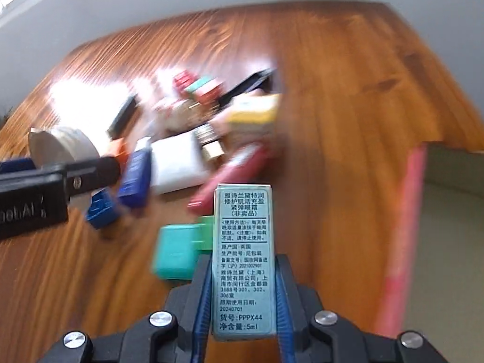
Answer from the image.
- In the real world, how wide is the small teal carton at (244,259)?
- 2.4 centimetres.
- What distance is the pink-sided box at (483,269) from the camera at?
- 18.3 centimetres.
